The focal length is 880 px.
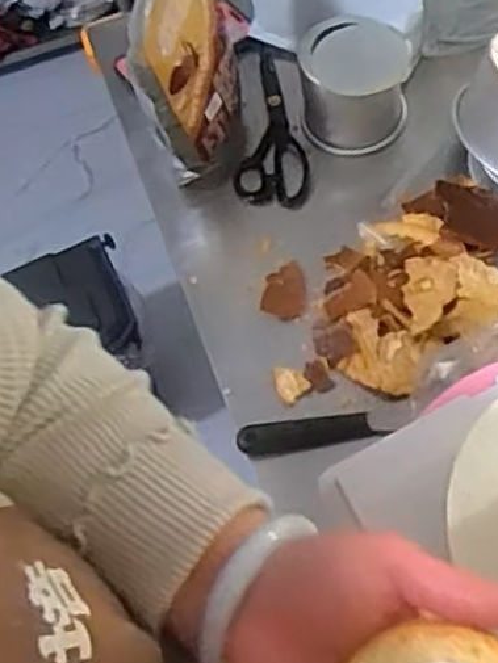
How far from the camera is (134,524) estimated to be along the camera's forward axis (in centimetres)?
43.0

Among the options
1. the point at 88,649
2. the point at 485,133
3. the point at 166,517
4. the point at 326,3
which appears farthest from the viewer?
the point at 326,3

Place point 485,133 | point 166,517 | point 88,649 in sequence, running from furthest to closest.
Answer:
point 485,133, point 166,517, point 88,649

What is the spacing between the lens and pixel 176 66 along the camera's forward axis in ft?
2.479

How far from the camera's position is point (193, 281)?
2.781 feet

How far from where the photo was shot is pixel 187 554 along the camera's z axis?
0.420 metres

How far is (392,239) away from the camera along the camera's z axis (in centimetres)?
82.8

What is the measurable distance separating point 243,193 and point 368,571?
55.1 centimetres

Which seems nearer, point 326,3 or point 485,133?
point 485,133

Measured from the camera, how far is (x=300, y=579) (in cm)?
40.0

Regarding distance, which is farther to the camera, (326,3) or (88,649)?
(326,3)

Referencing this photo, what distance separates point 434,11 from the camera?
2.911ft

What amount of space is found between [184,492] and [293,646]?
8.6 cm

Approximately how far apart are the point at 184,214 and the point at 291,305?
6.05 inches

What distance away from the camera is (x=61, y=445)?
449mm

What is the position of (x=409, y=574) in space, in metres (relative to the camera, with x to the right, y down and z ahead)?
(0.067, 0.099, 0.379)

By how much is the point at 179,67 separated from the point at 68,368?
382 millimetres

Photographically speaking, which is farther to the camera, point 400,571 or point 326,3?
point 326,3

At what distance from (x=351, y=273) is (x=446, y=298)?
0.096 m

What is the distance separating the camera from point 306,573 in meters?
0.400

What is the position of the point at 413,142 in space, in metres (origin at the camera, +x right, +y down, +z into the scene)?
(0.180, -0.208, 0.936)

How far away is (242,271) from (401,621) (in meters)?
0.519

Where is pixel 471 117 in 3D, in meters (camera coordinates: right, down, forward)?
(0.213, -0.205, 0.809)
